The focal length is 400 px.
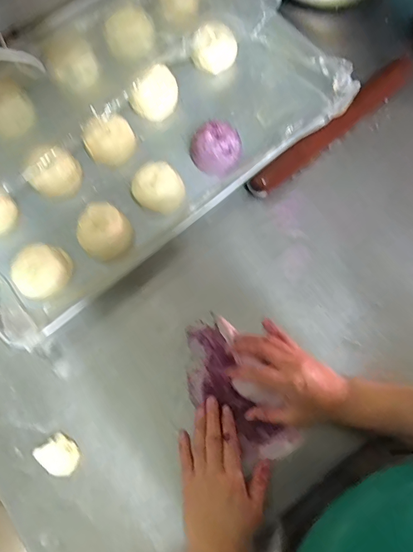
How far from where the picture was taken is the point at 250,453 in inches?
18.95

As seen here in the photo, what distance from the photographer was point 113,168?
58.4 centimetres

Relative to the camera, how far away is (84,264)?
56.4cm

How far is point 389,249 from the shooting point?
56.4cm

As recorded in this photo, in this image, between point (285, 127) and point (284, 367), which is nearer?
point (284, 367)

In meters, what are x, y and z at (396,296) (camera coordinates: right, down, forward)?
(0.257, 0.028, 0.543)

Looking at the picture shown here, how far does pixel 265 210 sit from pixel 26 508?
485 mm

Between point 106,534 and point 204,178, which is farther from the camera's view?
point 204,178

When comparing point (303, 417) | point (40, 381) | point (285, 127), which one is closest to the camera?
point (303, 417)

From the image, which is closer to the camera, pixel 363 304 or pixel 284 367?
pixel 284 367

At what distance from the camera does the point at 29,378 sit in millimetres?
513

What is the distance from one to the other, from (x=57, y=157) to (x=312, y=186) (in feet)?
1.209

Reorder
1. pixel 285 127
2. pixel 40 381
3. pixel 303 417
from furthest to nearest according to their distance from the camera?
pixel 285 127 → pixel 40 381 → pixel 303 417

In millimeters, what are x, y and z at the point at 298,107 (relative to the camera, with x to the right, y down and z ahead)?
(139, -255, 609)

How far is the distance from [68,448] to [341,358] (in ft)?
1.164

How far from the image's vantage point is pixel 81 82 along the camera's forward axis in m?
0.615

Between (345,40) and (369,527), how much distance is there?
28.68 inches

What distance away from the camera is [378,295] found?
0.544 metres

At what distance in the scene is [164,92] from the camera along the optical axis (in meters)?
0.594

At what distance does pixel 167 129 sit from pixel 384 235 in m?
0.364

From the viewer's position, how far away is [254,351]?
48.0cm

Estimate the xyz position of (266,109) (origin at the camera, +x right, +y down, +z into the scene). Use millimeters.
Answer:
(94, -261, 629)

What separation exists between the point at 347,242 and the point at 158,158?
0.311m
